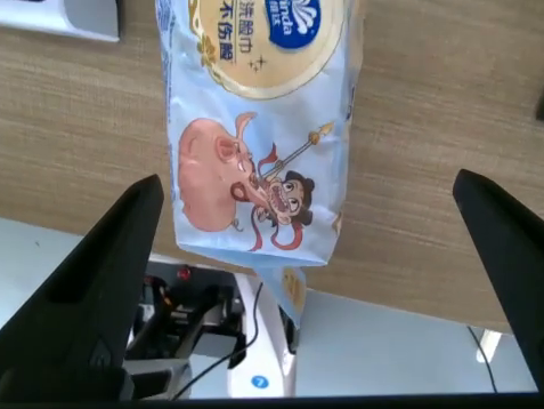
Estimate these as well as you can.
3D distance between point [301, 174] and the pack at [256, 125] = 2.6 cm
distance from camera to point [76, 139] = 26.4 cm
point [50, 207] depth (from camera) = 29.2 cm
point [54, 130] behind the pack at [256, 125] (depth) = 12.7 cm
